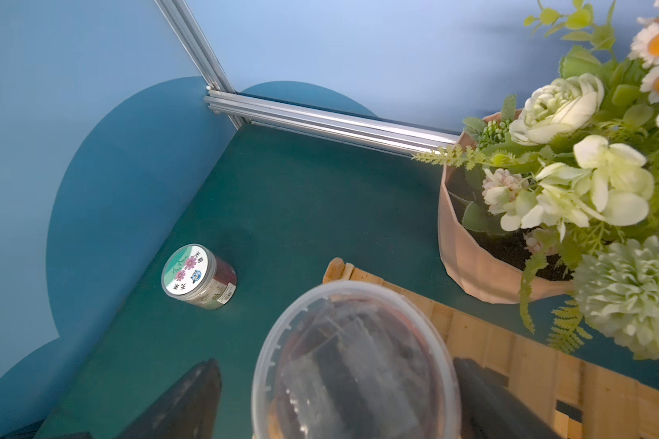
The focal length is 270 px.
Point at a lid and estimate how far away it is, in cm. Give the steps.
Pixel: (355, 406)
Endpoints: (253, 380), (456, 380)
Size in the image = 456 - 253 = 203 px
Real size ≈ 6.5 cm
Depth = focal length · real size / size in the image = 270 · 6.5 / 203 = 8.6 cm
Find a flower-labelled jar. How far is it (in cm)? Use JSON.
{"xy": [198, 281], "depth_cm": 41.0}
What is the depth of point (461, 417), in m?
0.08
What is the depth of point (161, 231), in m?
0.58
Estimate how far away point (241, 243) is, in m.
0.53
